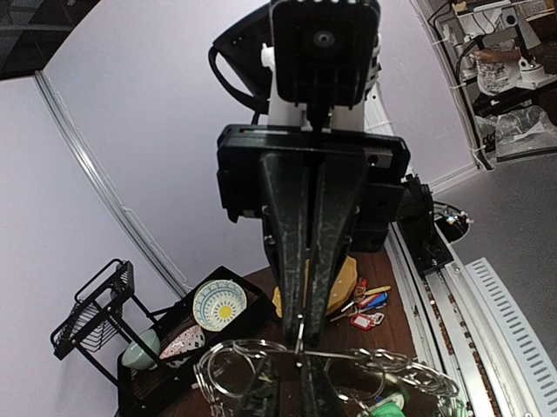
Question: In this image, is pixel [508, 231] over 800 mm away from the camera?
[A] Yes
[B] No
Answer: B

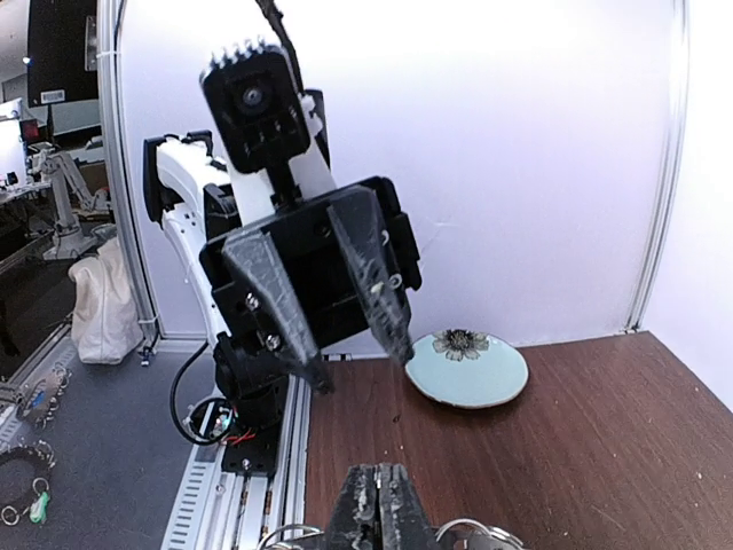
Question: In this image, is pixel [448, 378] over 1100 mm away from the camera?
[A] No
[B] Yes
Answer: A

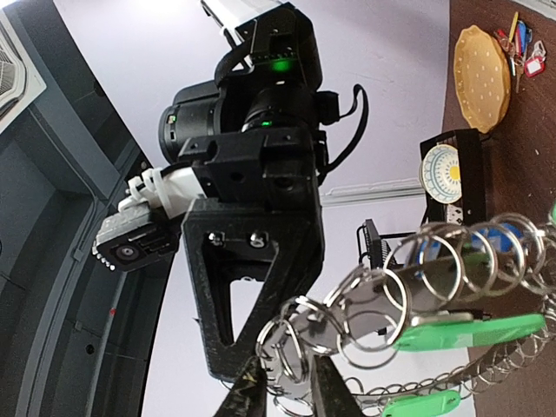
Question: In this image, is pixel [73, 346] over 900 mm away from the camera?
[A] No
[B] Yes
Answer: B

